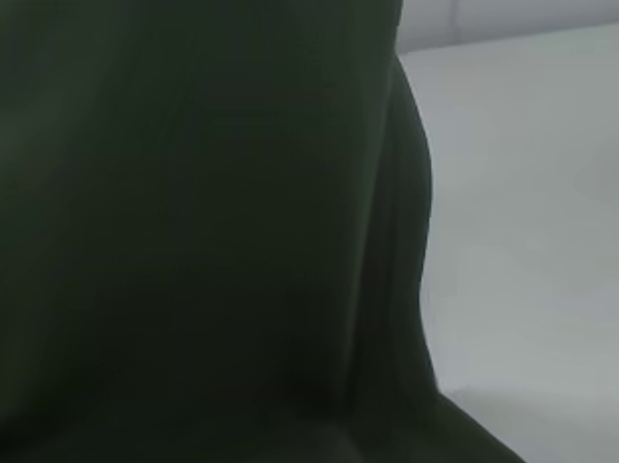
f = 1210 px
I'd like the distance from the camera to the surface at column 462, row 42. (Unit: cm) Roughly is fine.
108
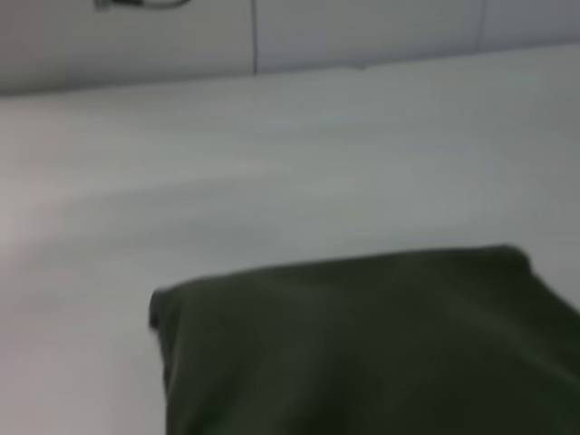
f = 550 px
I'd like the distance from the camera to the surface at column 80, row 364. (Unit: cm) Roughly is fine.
32
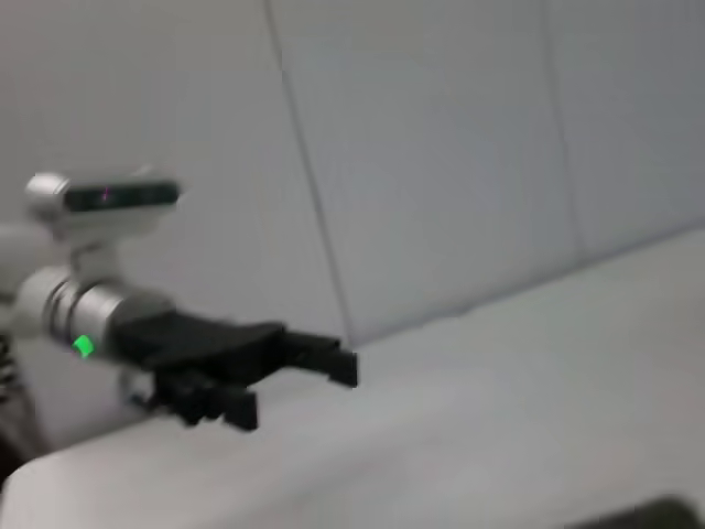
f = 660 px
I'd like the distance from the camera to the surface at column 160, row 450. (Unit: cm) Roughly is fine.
73
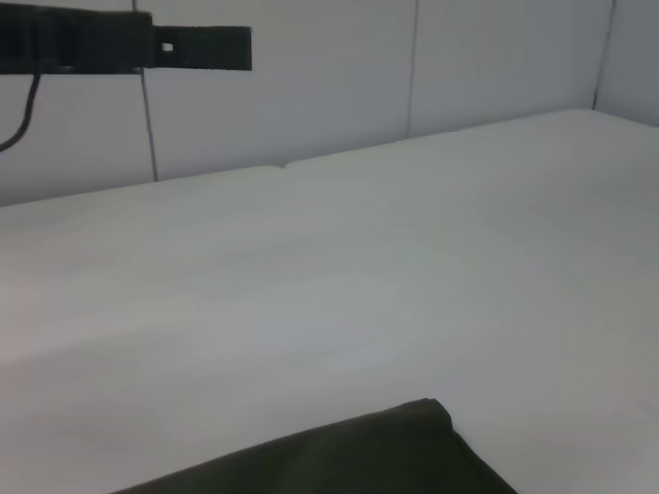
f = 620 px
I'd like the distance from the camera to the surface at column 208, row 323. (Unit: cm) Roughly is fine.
49
